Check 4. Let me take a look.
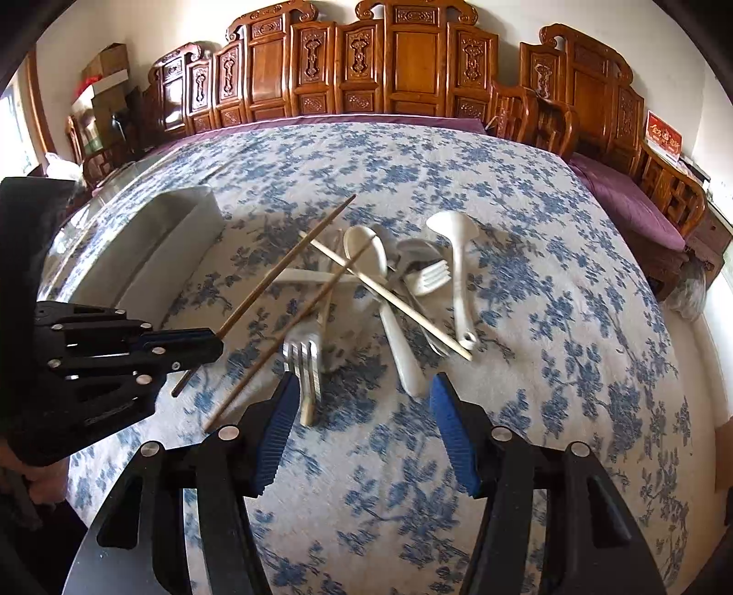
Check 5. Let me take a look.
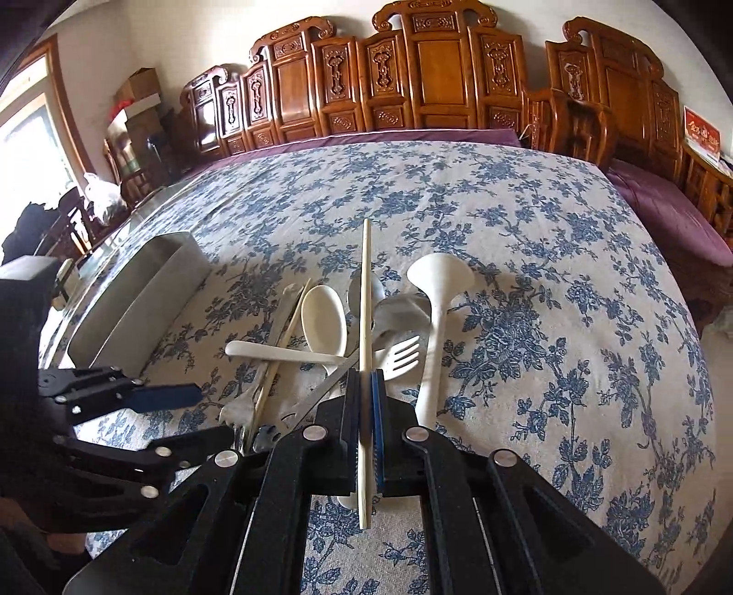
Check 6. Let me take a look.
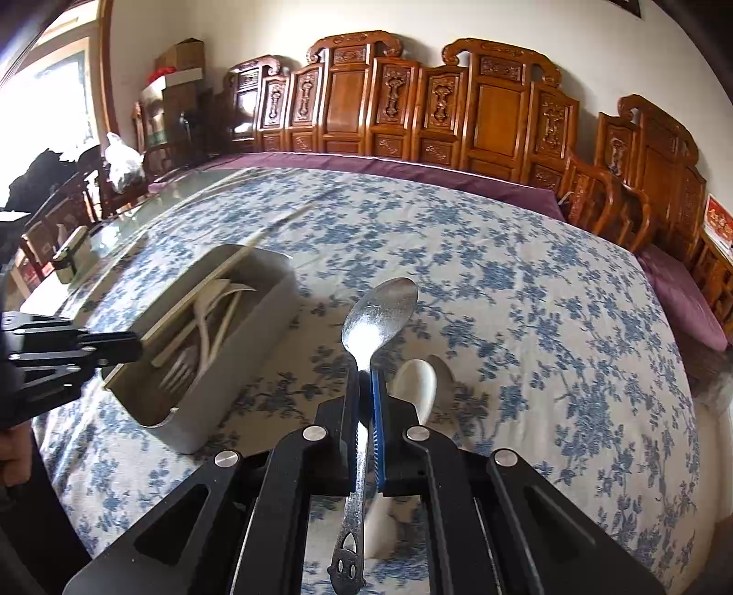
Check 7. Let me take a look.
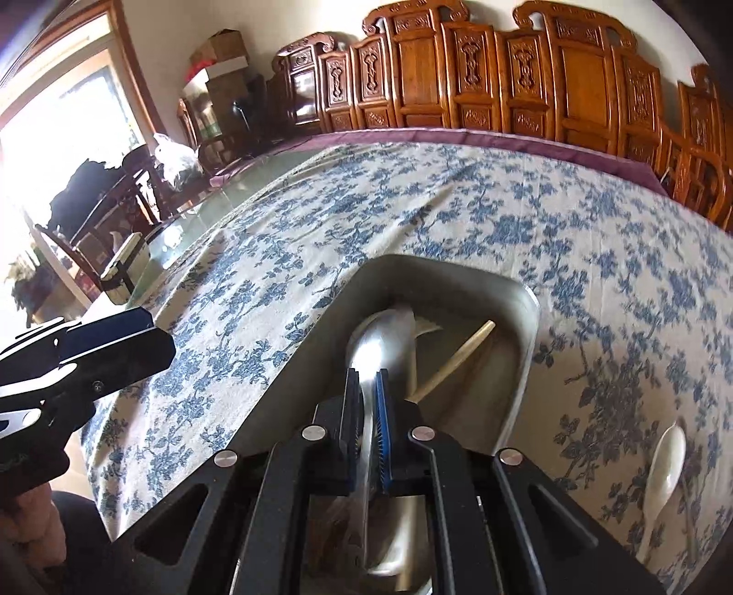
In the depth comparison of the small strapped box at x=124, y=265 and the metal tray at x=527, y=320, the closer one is the metal tray.
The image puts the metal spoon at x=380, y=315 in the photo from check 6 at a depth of 139 mm.
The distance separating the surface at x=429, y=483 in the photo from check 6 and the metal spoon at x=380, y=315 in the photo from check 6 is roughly 89 mm.
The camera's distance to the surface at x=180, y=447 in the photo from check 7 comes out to 183 mm.
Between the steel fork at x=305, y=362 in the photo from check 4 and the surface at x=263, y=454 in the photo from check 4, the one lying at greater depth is the steel fork at x=305, y=362 in the photo from check 4.
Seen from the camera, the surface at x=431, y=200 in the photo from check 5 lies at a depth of 318 mm.
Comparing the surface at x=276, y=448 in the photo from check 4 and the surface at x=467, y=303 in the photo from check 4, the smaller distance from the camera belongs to the surface at x=276, y=448 in the photo from check 4.
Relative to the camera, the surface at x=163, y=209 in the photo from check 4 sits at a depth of 293 mm.
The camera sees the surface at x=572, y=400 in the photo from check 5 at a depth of 137 mm.
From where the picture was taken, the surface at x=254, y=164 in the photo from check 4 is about 424 mm away.
